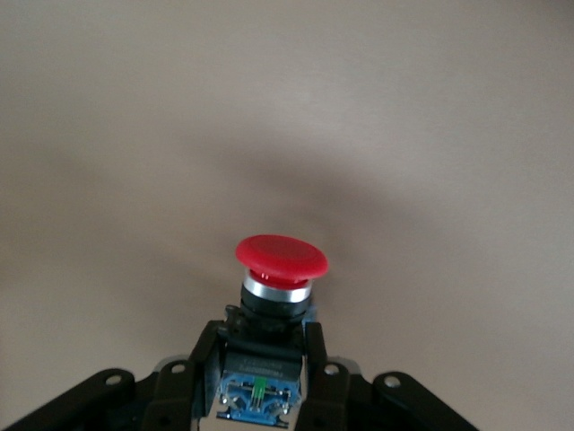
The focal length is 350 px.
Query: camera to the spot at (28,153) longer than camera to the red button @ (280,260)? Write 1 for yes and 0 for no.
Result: 1
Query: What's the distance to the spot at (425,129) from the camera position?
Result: 33 cm
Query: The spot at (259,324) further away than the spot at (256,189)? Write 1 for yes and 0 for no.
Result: 0
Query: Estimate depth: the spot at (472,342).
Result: 37 cm
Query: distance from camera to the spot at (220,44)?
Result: 33 cm
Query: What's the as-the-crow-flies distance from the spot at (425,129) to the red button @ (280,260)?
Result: 25 cm
